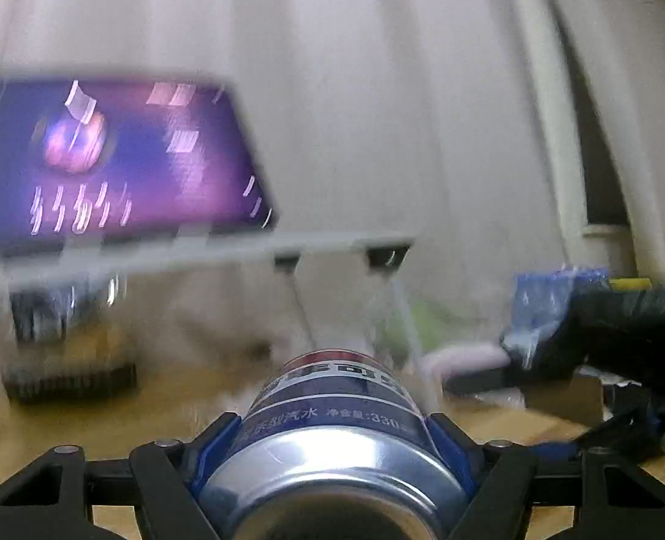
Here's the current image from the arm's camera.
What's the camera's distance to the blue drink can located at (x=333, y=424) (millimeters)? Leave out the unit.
89
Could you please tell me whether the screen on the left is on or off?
The screen is on, showing a purple and blue display.
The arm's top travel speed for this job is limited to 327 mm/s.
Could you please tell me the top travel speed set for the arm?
327 mm/s
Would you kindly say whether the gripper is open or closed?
Closed around a can.
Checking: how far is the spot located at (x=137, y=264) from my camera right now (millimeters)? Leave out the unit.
265
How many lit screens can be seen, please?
There is one lit screen.
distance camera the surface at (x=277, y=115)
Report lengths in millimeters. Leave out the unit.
737
